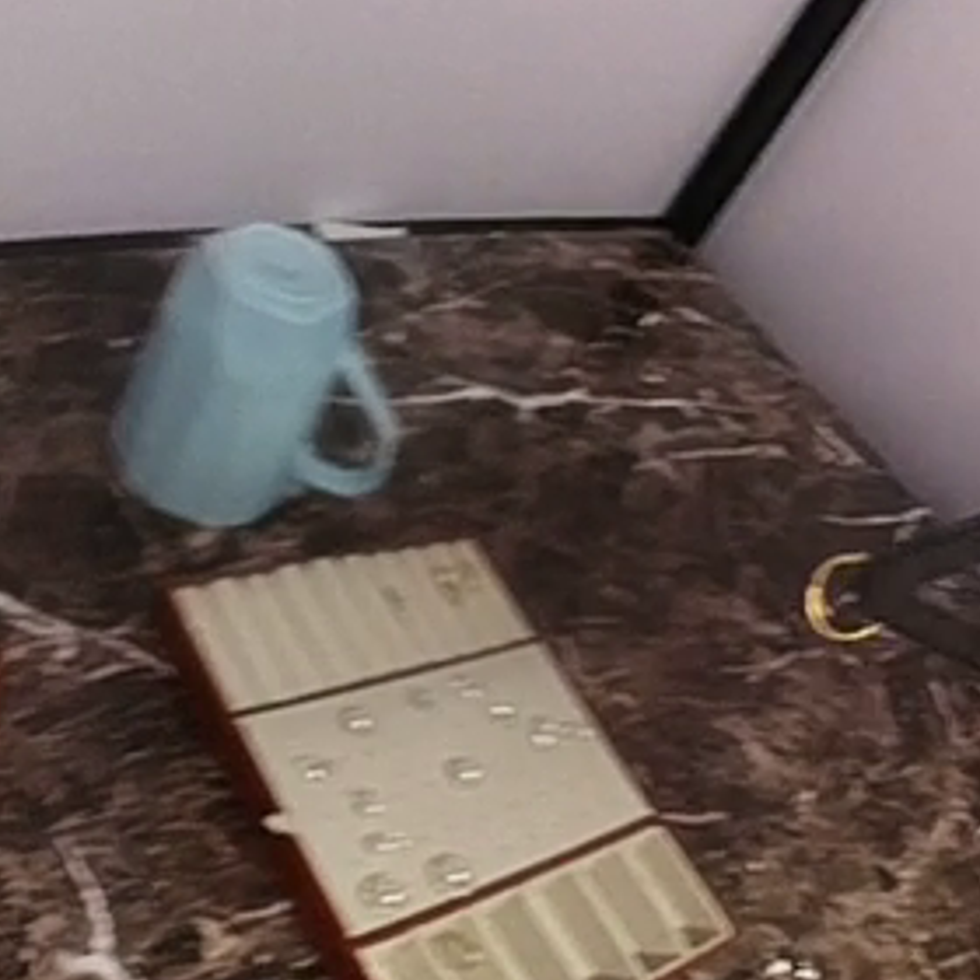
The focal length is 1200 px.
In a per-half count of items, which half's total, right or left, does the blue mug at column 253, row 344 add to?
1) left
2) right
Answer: 1)
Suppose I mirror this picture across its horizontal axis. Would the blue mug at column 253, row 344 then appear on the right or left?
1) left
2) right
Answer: 1)
